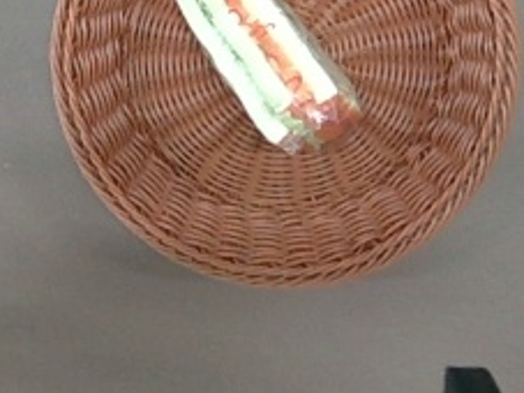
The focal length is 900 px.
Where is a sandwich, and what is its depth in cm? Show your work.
Location: (268, 49)
Opposite edges: (224, 78), (296, 20)
Apparent size = √((296 - 224)² + (78 - 20)²) = 92 px
Real size ≈ 5.3 cm
Depth = focal length × real size / apparent size = 900 × 5.3 / 92 = 51.8 cm
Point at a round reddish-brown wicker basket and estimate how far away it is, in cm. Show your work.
Location: (123, 35)
Opposite edges: (51, 54), (518, 54)
Apparent size = 518 - 51 = 467 px
Real size ≈ 28.9 cm
Depth = focal length × real size / apparent size = 900 × 28.9 / 467 = 55.7 cm
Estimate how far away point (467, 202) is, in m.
0.569
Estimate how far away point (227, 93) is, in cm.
60.6
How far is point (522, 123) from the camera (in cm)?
61.6
